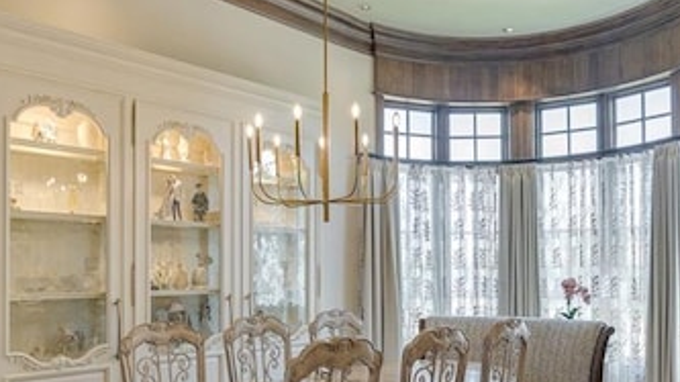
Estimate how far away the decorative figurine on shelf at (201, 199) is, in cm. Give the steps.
Endpoints: (200, 182), (200, 221)
True span ~ 25.6 cm
Span in the image = 221 - 182 = 39 px
Focal length ~ 630 px
Distance from the camera = focal length * true span / span in the image = 630 * 25.6 / 39 = 413.5 cm
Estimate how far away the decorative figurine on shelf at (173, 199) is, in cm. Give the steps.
Endpoints: (172, 177), (172, 221)
True span ~ 27.4 cm
Span in the image = 221 - 177 = 44 px
Distance from the camera = focal length * true span / span in the image = 630 * 27.4 / 44 = 392.3 cm
